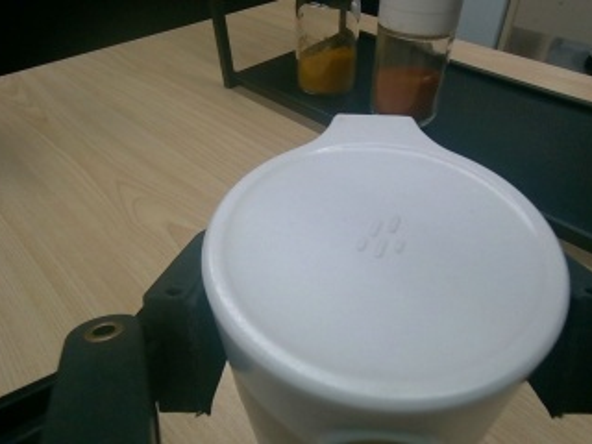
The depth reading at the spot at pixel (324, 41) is 36.7 centimeters.
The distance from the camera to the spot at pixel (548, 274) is 6.6 centimeters.
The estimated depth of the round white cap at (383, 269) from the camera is 7.0 centimeters.
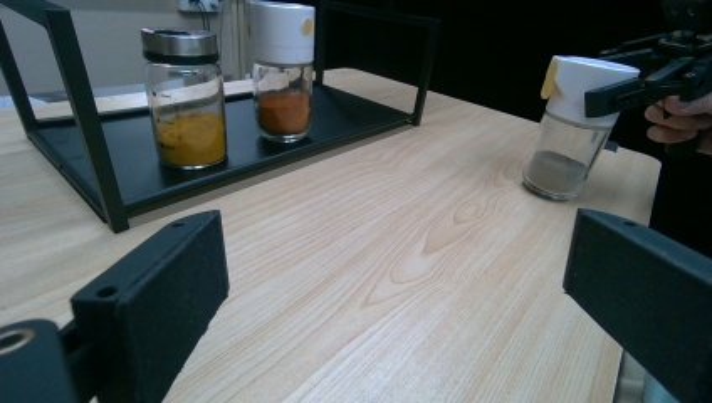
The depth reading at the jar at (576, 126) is 34.3 centimeters.
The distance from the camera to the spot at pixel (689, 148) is 37.3 centimeters.
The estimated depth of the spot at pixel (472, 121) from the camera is 60.6 centimeters.
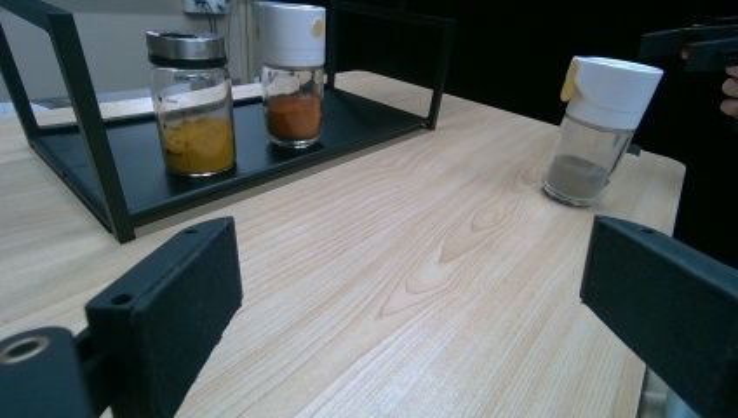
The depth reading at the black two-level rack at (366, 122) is 50.5 centimeters.
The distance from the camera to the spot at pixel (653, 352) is 7.6 centimeters.
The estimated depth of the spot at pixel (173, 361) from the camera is 6.9 centimeters.
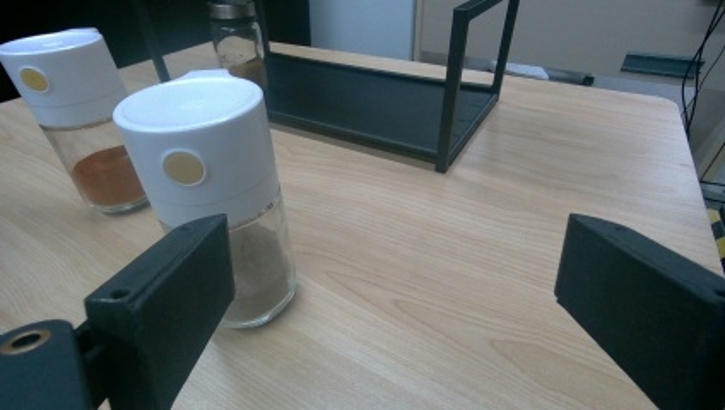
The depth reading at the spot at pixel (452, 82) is 28.1 centimeters.
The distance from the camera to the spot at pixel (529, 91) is 51.2 centimeters.
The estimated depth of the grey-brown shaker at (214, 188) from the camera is 14.9 centimeters.
